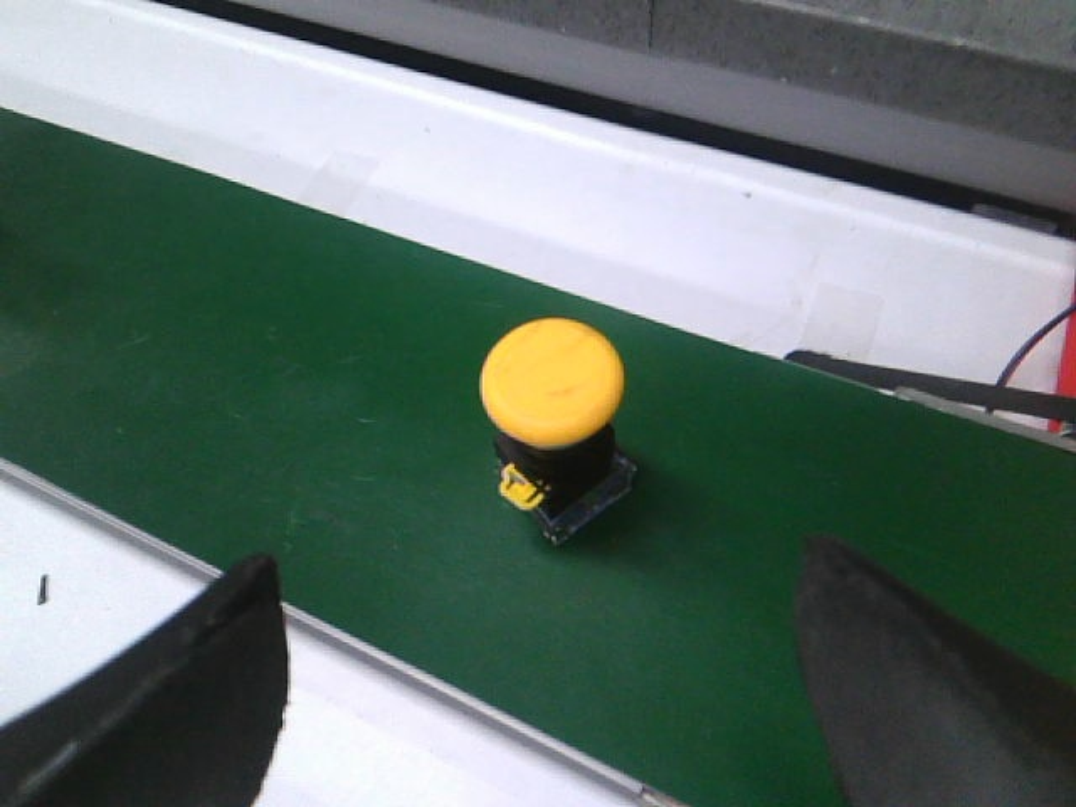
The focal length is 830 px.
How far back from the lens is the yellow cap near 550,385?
7.9 in
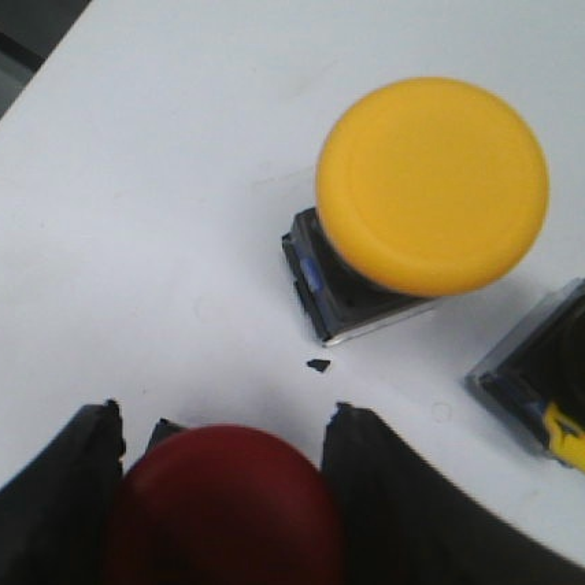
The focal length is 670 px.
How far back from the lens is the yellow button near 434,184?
4.4 in
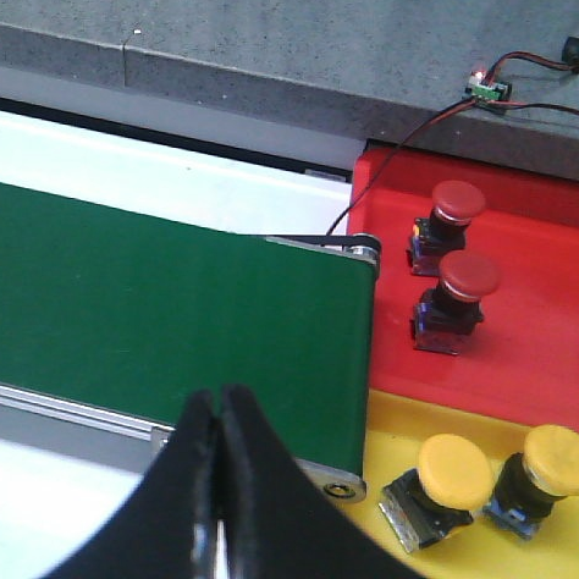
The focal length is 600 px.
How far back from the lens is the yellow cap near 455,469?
11.8 in
